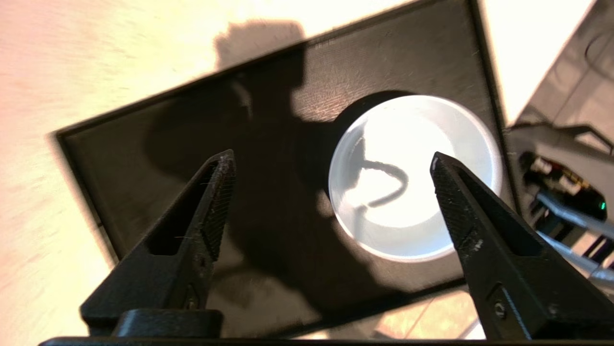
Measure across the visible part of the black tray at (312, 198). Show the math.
Real span ≈ 24.8 cm
Edge pixels: (262, 58), (355, 318)
Apparent span = √((355 − 262)² + (318 − 58)²) = 276 px
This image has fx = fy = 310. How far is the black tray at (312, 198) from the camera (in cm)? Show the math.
Distance = focal length × real span / apparent span = 310 × 24.8 / 276 = 27.9 cm
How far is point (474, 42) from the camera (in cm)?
25.2
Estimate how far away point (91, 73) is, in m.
0.262
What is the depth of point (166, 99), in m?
0.261
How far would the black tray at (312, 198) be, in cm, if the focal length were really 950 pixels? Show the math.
Distance = focal length × real span / apparent span = 950 × 24.8 / 276 = 85.4 cm
